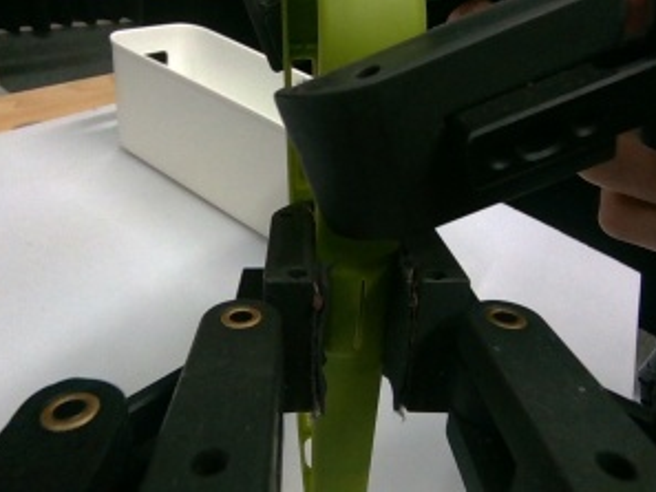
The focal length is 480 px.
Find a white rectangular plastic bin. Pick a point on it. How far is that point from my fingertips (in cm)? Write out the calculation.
Where the fingertips would meet: at (341, 260), depth ≈ 11.4 cm
White rectangular plastic bin: at (202, 126), depth ≈ 33.7 cm
Forward = object depth − fingertip depth = 33.7 − 11.4 = 22.3 cm
Right of the fingertips ≈ -7.9 cm
Down from the fingertips ≈ -7.9 cm
Straight-line distance = √(forward² + right² + down²) = √(22.3² + (-7.9)² + (-7.9)²) = 24.9 cm
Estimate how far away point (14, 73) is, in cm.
182.1
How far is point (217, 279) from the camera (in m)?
0.315
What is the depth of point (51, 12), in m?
2.104
